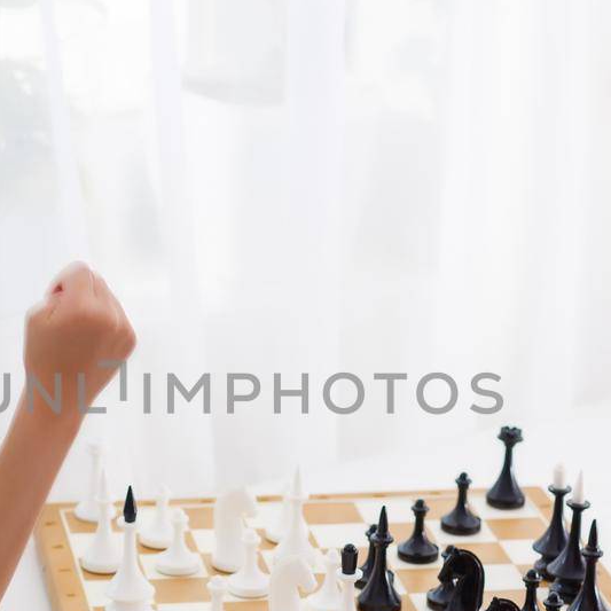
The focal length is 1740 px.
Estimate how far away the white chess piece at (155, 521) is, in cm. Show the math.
Opposite edges: (160, 491), (157, 550)
Physical span ~ 4.7 cm
Span in the image = sqrt((160 - 157)**2 + (550 - 491)**2) = 59 px
Depth = focal length * physical span / span in the image = 1740 * 4.7 / 59 = 138.6 cm
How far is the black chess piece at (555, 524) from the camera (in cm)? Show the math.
Opposite edges: (563, 475), (535, 567)
Physical span ~ 7.6 cm
Span in the image = sqrt((563 - 535)**2 + (567 - 475)**2) = 96 px
Depth = focal length * physical span / span in the image = 1740 * 7.6 / 96 = 137.8 cm
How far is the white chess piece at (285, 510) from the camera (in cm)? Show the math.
Opposite edges: (296, 466), (298, 539)
Physical span ~ 5.8 cm
Span in the image = sqrt((298 - 296)**2 + (539 - 466)**2) = 73 px
Depth = focal length * physical span / span in the image = 1740 * 5.8 / 73 = 138.2 cm
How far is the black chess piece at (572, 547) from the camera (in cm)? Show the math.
Opposite edges: (577, 485), (548, 575)
Physical span ~ 7.2 cm
Span in the image = sqrt((577 - 548)**2 + (575 - 485)**2) = 95 px
Depth = focal length * physical span / span in the image = 1740 * 7.2 / 95 = 131.9 cm
